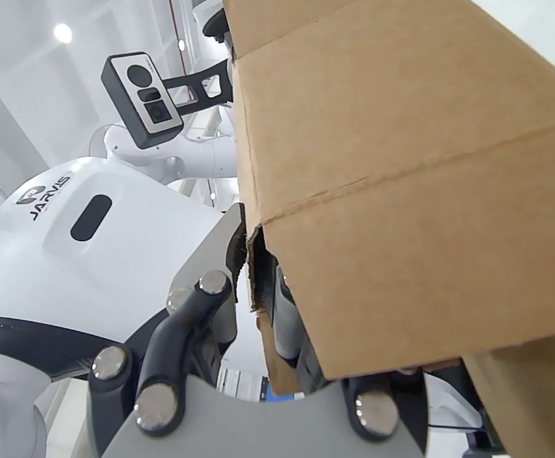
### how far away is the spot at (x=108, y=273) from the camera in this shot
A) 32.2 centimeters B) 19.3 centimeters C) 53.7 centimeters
A

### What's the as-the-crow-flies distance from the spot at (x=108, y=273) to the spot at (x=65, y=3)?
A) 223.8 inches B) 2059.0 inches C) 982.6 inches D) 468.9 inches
A

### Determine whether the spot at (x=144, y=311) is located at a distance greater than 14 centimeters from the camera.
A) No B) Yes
B

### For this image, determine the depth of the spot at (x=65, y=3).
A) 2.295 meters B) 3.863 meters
B

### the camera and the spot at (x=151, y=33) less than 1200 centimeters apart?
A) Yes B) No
A

